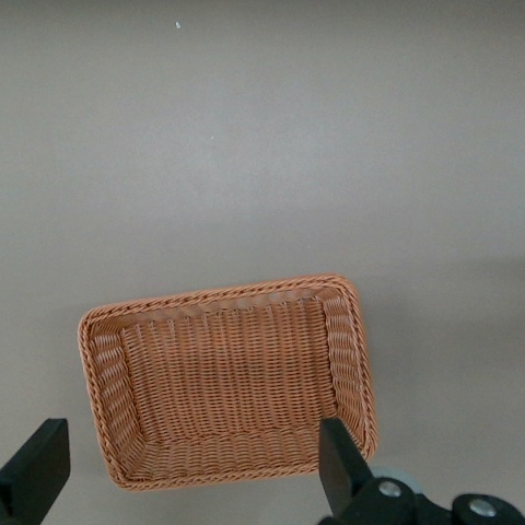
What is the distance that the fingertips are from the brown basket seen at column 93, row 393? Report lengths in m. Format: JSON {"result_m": 0.400}
